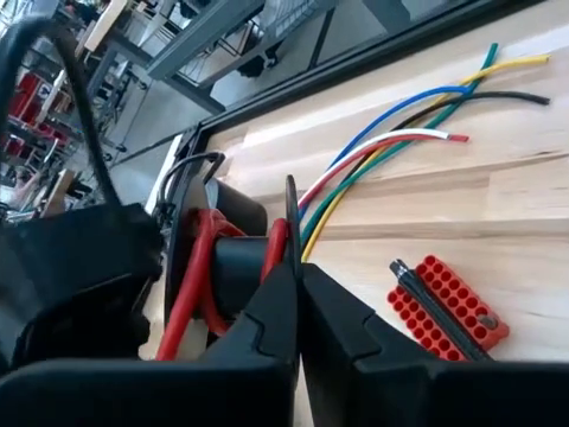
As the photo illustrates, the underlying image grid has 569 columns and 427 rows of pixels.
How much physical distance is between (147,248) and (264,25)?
5.696 feet

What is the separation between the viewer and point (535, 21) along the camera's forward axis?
305mm

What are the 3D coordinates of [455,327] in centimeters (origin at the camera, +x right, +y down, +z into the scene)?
(10.1, 6.8, 23.4)

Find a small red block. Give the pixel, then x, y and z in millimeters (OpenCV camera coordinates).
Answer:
(460, 292), at (110, 49, 247)

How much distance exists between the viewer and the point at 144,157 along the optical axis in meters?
3.826

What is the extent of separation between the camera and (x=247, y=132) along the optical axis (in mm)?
594

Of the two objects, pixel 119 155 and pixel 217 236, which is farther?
pixel 119 155

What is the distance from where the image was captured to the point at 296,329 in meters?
0.069

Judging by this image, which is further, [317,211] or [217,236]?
[317,211]

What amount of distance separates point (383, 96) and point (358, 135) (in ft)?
0.160

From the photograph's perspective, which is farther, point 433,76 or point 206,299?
point 433,76

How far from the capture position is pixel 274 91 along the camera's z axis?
0.541m

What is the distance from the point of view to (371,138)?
0.382 m

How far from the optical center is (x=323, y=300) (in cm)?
8.1

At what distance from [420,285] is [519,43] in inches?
8.21

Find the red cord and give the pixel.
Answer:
(187, 285)

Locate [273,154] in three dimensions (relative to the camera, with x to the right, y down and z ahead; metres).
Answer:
(-0.016, -0.078, 0.509)

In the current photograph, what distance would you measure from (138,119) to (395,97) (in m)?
4.960

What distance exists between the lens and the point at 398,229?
31.6 centimetres
